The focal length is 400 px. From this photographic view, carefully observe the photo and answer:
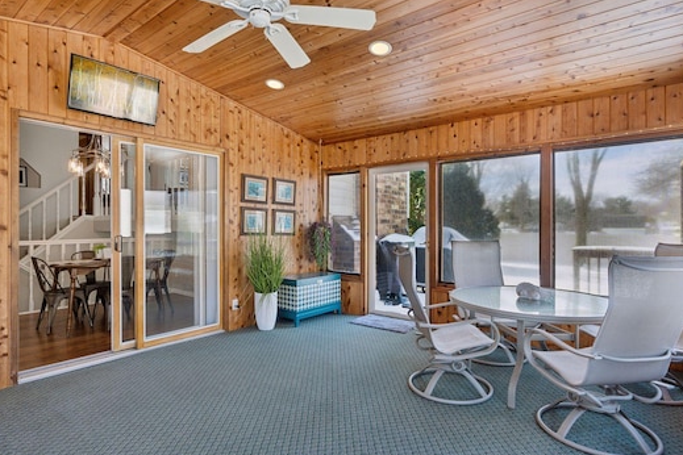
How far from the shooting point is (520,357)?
9.33 ft

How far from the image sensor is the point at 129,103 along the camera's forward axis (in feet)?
12.3

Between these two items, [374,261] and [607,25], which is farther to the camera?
[374,261]

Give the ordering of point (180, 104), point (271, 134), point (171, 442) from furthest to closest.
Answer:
point (271, 134) > point (180, 104) > point (171, 442)

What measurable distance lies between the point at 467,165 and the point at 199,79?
126 inches

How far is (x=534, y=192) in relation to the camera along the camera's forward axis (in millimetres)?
4389

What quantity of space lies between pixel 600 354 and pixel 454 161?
3053 millimetres

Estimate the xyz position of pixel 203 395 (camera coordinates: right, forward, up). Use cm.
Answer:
(-102, 291, -123)

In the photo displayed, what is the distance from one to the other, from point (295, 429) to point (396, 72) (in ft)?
10.2

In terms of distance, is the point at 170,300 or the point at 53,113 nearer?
the point at 53,113

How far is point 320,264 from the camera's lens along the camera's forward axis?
19.4 ft

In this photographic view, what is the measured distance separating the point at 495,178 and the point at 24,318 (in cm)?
610

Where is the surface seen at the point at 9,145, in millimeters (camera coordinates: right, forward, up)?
(-2594, 3028, 643)

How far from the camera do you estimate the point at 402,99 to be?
432 cm

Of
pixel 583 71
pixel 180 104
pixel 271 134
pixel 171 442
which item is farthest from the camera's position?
pixel 271 134

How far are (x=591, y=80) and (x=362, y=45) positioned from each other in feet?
6.58

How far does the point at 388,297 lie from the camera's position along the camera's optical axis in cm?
565

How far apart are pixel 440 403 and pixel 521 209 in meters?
2.51

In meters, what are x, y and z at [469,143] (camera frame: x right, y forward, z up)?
(1.44, 4.67, 0.95)

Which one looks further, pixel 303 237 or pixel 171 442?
pixel 303 237

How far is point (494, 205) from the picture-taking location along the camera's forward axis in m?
4.65

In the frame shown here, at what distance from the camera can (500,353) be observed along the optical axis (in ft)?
13.3

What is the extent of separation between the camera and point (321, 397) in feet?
9.46
